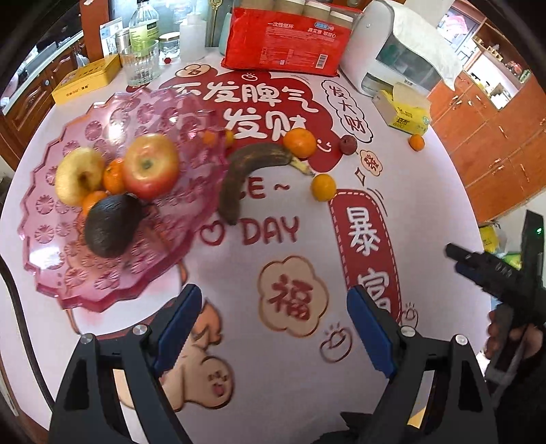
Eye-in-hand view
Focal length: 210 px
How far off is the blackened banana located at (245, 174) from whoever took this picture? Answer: From the viewpoint of this photo, the blackened banana located at (245, 174) is 24.2 centimeters away.
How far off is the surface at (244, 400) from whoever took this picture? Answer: From the viewpoint of this photo, the surface at (244, 400) is 17.1 centimeters away.
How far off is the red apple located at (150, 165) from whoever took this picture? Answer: From the viewpoint of this photo, the red apple located at (150, 165) is 16.8 centimeters away.
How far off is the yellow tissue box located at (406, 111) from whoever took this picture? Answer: From the viewpoint of this photo, the yellow tissue box located at (406, 111) is 36.2 centimeters away.
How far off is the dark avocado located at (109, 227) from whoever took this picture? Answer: From the viewpoint of this photo, the dark avocado located at (109, 227) is 14.6 centimeters away.
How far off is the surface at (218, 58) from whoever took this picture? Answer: From the viewpoint of this photo, the surface at (218, 58) is 36.5 centimeters away.
